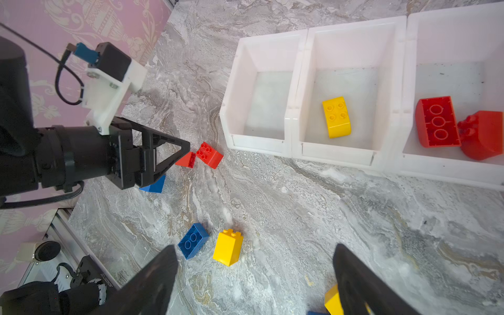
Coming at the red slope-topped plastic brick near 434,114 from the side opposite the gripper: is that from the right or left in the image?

Right

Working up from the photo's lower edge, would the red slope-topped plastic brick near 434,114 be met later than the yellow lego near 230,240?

Yes

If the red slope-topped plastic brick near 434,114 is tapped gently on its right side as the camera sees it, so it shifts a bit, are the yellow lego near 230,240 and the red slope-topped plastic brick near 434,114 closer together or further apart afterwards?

Closer together

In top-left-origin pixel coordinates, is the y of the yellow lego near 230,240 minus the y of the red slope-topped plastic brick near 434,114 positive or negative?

Positive

